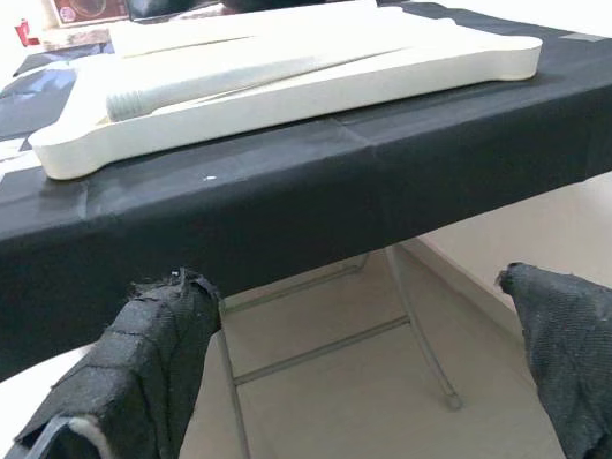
### depth from camera for the point at 133,254
Give it in inches. Round it. Number only.
16

### need distance the point at 587,310 to the point at 495,96
Give it in inches. Round it. Number only.
19

### how far between the point at 564,437 and the point at 133,254
Give it in inches. Round it. Number only.
15

### Checking: how far is the point at 587,310 from my camera right now? Give it in inches. Round it. Number only.
3

